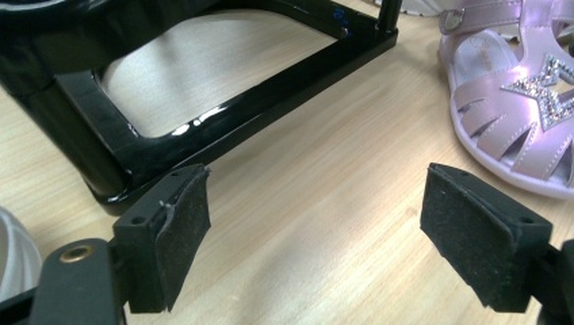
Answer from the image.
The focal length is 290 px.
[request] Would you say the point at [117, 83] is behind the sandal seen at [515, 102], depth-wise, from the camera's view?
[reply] yep
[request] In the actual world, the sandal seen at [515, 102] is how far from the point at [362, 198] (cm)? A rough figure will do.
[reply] 10
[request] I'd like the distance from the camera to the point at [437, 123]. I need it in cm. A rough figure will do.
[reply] 20
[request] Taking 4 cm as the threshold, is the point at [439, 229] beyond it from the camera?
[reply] yep
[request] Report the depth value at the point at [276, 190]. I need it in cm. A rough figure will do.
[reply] 17
